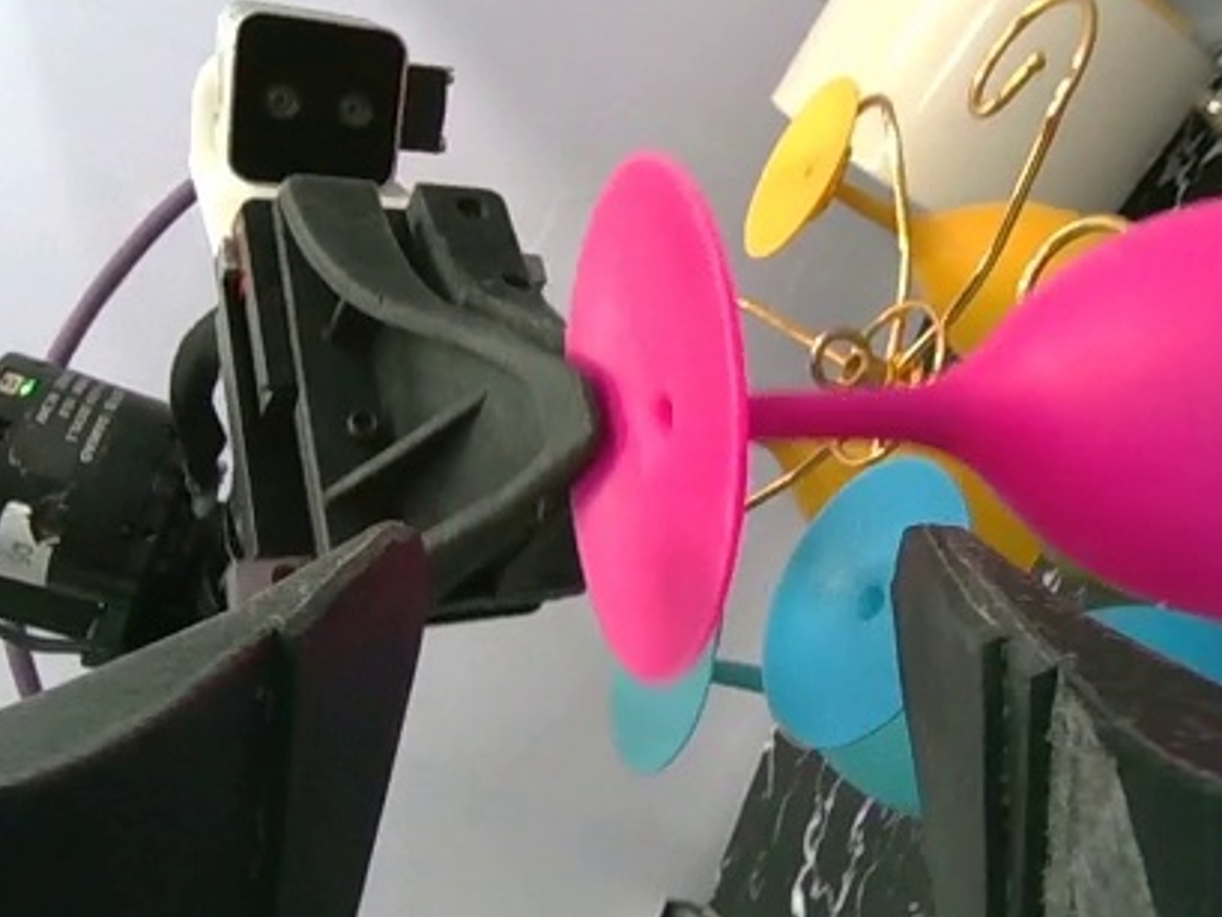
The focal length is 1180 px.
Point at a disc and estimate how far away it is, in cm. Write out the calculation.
Location: (655, 312)
Opposite edges: (644, 156), (672, 678)
Size in the image = sqrt((672 - 644)^2 + (678 - 156)^2) = 523 px
Actual size ≈ 7.0 cm
Distance from the camera = focal length * actual size / size in the image = 1180 * 7.0 / 523 = 15.8 cm
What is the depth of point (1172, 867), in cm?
6.7
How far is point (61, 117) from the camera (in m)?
0.76
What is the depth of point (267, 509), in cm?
24.4
